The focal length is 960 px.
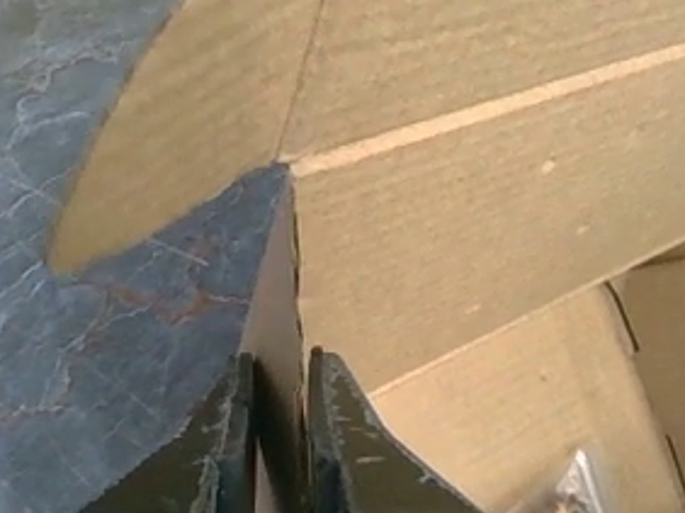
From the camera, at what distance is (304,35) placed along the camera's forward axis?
0.110m

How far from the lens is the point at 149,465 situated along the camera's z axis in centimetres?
10.0

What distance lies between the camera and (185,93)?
0.108 meters

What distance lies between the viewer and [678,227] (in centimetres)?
25.4

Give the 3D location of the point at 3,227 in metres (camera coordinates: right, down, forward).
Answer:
(-0.099, -0.009, 0.272)

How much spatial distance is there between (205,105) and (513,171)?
7.5cm

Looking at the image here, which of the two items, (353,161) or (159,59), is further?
(353,161)

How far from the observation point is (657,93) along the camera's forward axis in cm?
17.7

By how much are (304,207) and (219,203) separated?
16.3cm

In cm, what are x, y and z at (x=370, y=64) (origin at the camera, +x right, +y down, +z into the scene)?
(0.3, -2.4, 12.2)

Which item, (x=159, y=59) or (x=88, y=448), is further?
(x=88, y=448)

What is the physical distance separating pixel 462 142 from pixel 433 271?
4.1 cm

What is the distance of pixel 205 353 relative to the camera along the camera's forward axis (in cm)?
28.3

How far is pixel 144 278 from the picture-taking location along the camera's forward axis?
0.283 m

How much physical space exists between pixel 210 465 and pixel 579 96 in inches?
3.75

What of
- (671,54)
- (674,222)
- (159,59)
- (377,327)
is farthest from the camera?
(674,222)

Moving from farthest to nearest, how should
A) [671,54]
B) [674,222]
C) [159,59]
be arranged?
1. [674,222]
2. [671,54]
3. [159,59]

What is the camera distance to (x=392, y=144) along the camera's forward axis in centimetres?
14.1

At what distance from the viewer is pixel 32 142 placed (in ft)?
0.924

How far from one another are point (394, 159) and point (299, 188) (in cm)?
1.8

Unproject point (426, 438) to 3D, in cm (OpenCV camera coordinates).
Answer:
(2.5, 5.4, 28.5)

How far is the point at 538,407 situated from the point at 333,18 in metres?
0.217

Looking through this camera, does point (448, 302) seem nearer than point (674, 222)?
Yes
